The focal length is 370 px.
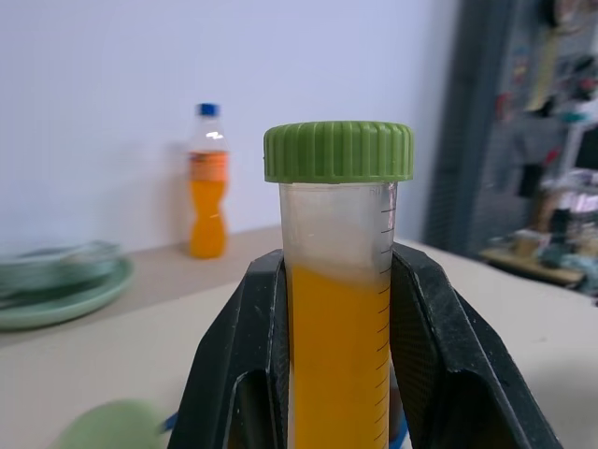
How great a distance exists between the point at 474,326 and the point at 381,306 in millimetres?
23

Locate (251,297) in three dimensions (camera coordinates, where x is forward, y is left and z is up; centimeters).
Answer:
(7.3, 1.0, -1.4)

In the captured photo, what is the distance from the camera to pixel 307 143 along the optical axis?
72mm

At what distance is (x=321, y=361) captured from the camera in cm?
8.6

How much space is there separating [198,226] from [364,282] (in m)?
0.56

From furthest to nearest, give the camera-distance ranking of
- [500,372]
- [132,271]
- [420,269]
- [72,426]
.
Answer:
[132,271]
[72,426]
[420,269]
[500,372]

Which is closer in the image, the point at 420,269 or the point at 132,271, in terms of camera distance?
the point at 420,269

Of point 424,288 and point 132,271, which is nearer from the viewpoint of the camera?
point 424,288

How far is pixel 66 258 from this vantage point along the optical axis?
0.42m

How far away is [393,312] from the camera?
0.280ft

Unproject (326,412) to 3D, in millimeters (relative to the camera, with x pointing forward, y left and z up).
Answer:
(88, -6, -45)

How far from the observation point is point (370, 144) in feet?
0.24

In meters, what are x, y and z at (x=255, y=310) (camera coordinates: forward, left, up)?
(0.069, 0.009, -0.016)

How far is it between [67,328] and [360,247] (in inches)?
16.95

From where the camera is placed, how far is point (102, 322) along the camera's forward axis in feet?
1.35

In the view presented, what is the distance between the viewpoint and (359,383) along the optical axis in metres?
0.09

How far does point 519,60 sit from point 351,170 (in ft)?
3.92

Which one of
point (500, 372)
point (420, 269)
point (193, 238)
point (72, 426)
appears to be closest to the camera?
point (500, 372)

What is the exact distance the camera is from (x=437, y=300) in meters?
0.07

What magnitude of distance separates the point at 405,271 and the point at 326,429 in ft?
0.15

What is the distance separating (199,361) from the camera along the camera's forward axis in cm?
6.1
